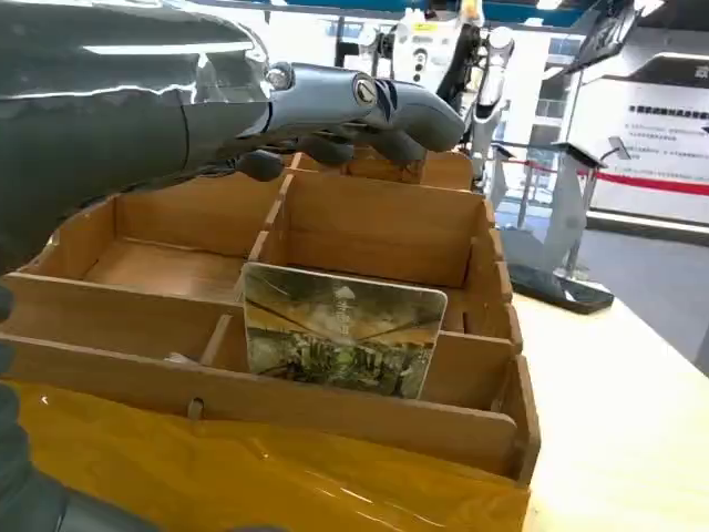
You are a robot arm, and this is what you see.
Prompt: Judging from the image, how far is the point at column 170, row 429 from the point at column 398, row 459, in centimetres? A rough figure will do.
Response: The distance separating the point at column 170, row 429 and the point at column 398, row 459 is roughly 7 centimetres.

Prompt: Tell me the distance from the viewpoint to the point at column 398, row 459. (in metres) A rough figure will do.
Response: The z-distance from the camera to the point at column 398, row 459 is 0.13 metres.

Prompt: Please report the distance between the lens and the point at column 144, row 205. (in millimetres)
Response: The camera sees the point at column 144, row 205 at a depth of 247 millimetres.

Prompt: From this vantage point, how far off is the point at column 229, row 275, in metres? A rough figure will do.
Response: The depth of the point at column 229, row 275 is 0.24 metres.

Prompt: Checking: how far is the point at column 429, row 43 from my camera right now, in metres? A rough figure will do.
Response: The distance between the lens and the point at column 429, row 43 is 1.93 metres.

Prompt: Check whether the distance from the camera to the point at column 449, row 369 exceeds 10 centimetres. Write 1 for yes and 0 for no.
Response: 1

